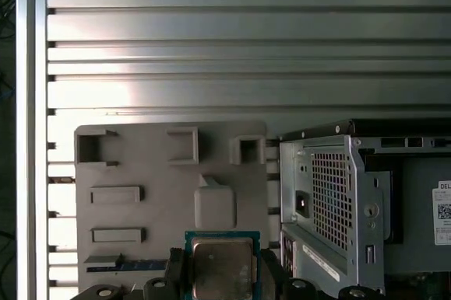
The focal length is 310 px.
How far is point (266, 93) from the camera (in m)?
0.363
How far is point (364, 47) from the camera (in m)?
0.366
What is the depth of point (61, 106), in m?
0.358
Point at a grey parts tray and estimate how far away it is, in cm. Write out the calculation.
Pixel: (153, 183)
Edges: (77, 208), (266, 203)
Span in the image = sqrt((266 - 77)^2 + (208 - 203)^2) = 189 px
Real span: about 21.6 cm
Distance = focal length * real span / span in the image = 310 * 21.6 / 189 = 35.4 cm
